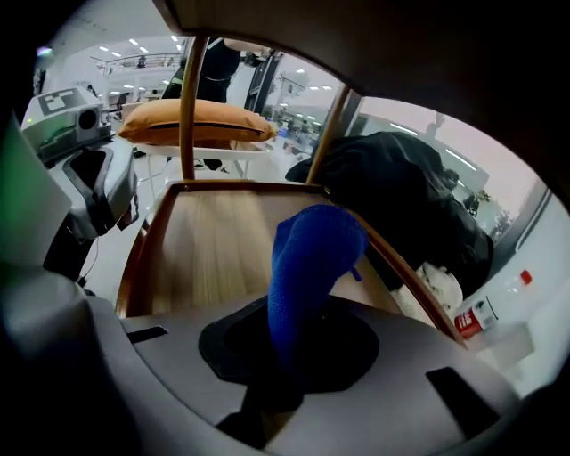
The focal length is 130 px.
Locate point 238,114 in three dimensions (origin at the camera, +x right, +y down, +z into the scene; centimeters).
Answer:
(-17.6, -39.6, 37.6)

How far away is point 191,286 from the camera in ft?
0.306

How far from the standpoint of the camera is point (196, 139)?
321 millimetres

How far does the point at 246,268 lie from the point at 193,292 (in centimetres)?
5.1

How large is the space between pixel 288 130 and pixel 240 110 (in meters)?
0.658

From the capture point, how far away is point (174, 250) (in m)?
0.107

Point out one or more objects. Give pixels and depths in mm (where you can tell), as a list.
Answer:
- red-labelled bottle (476,316)
- blue cloth (312,259): 69 mm

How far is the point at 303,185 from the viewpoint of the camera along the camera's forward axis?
0.261m

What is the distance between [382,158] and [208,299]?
1.015 feet

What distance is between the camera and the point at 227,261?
122 mm

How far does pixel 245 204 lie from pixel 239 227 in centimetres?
4.7

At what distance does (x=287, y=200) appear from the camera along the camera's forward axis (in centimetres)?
22.8

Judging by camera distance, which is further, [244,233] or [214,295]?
[244,233]

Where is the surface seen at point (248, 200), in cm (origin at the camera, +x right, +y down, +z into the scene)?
(-6.0, -4.0, 19.8)

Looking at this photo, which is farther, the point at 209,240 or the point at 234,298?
the point at 209,240

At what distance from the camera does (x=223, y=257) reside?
0.123m

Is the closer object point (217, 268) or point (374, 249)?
point (217, 268)

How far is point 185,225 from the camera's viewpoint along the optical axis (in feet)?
0.430
